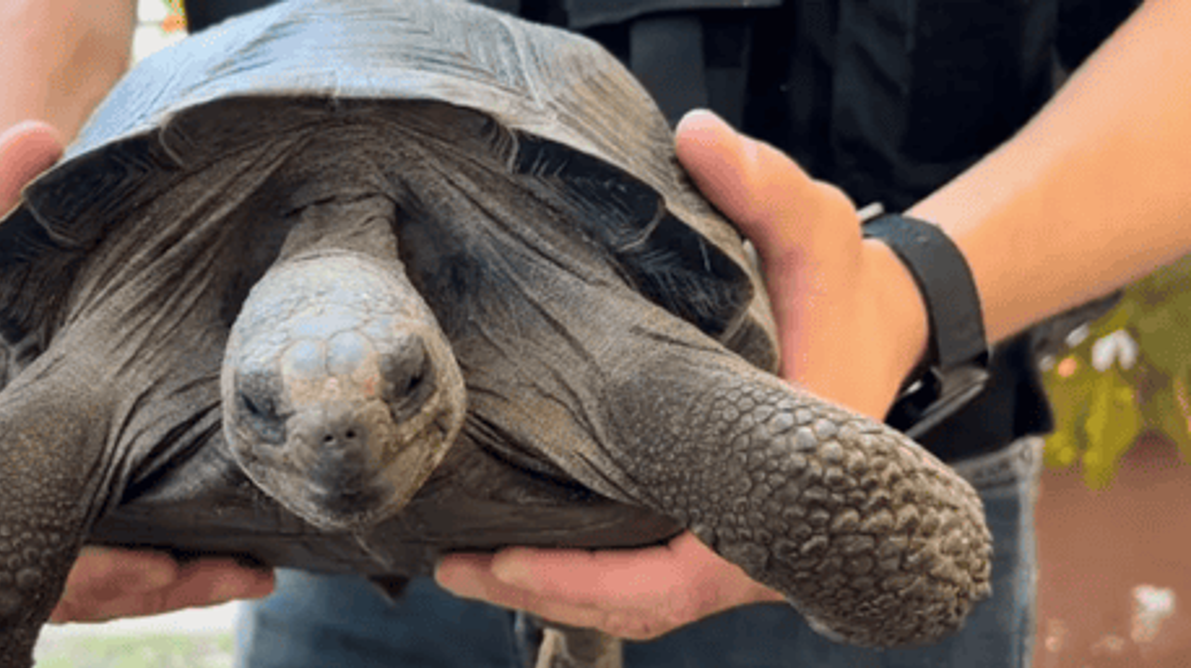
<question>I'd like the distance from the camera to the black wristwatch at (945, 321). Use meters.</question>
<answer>0.620 m</answer>
